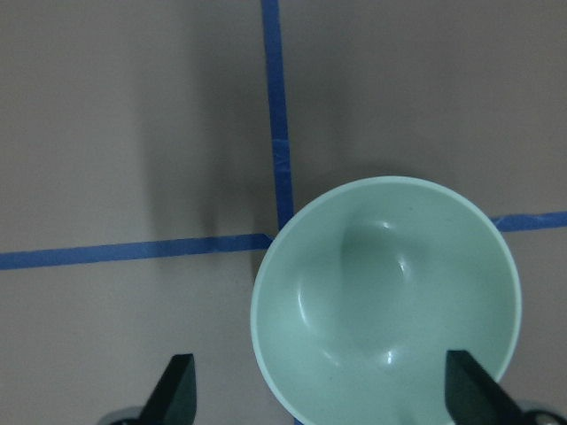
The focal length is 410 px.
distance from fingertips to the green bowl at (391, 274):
10.2 centimetres.
